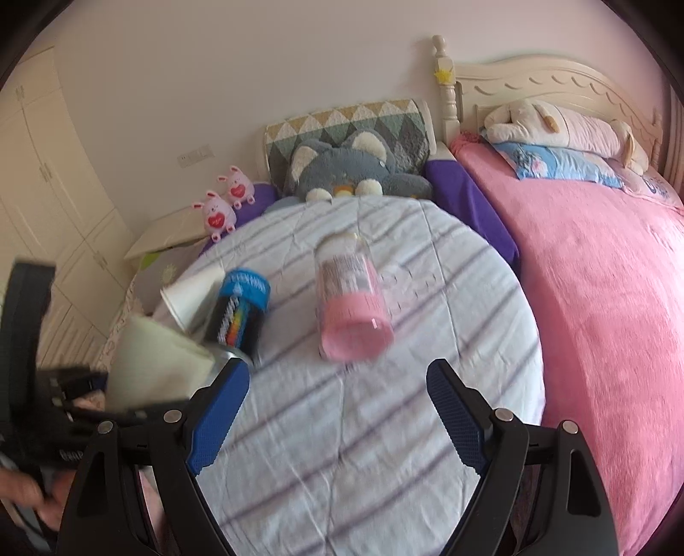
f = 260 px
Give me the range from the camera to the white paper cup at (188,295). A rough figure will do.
about 31 centimeters
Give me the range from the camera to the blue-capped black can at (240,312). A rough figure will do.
about 27 centimeters
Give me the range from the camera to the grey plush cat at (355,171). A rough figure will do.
about 86 centimeters
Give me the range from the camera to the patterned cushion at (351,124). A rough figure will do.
about 90 centimeters
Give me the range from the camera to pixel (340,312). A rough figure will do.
about 22 centimeters
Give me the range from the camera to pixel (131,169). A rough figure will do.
about 123 centimeters
